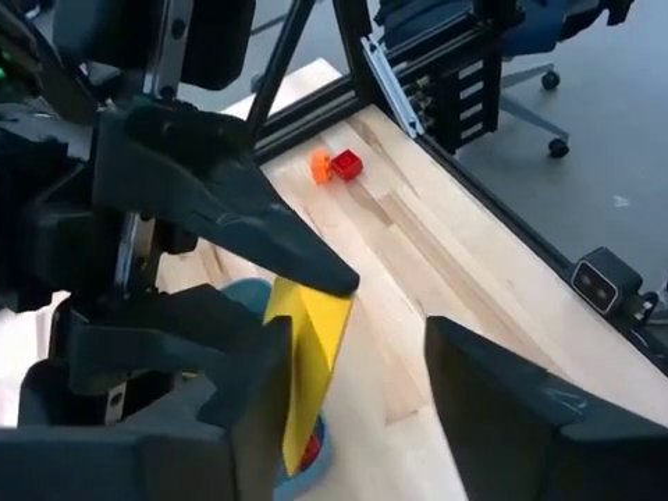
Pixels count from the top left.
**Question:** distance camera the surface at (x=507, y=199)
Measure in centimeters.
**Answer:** The depth is 155.1 cm.

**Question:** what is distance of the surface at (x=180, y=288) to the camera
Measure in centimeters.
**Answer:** About 58.4 cm.

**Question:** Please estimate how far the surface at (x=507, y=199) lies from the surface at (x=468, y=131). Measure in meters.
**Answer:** approx 0.809 m

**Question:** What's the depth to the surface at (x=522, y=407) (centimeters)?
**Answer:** 6.5 cm or so.

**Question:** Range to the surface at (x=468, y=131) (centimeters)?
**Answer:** 82.1 cm.

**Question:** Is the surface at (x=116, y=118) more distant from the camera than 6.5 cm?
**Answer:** Yep.

